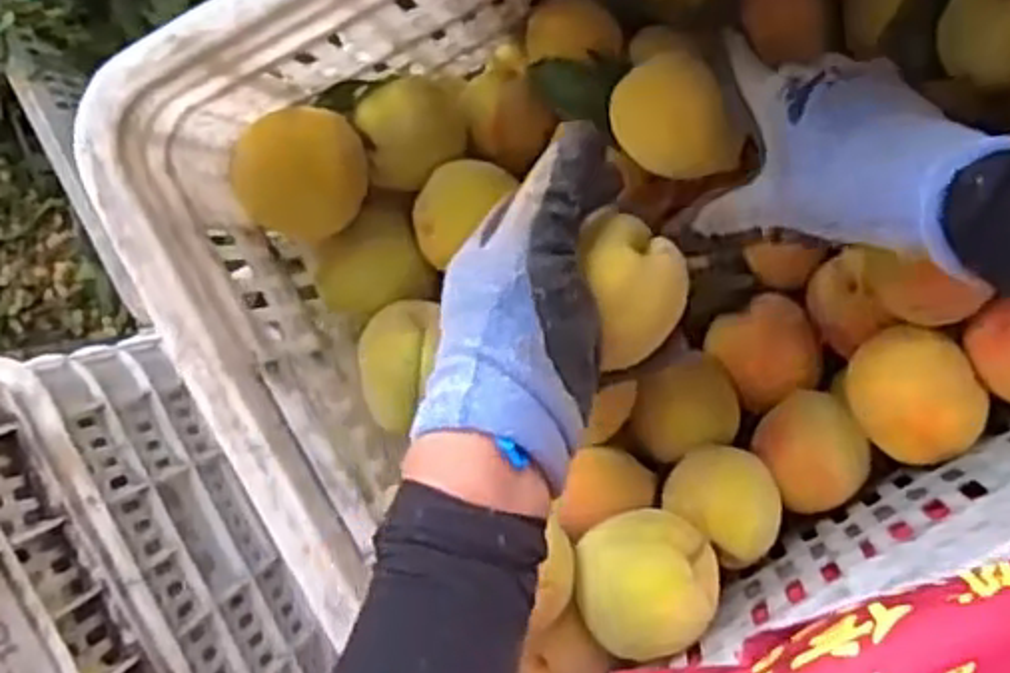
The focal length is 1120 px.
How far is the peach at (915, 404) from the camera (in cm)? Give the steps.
Edges: (878, 333), (954, 458)
Real size ≈ 7.1 cm
Apparent size = √((954 − 878)² + (458 − 333)²) = 146 px
Depth = focal length × real size ÷ apparent size = 1120 × 7.1 ÷ 146 = 54.5 cm
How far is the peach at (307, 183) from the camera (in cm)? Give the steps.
Edges: (228, 174), (369, 174)
Real size ≈ 7.2 cm
Apparent size = 369 − 228 = 141 px
Depth = focal length × real size ÷ apparent size = 1120 × 7.2 ÷ 141 = 57.2 cm
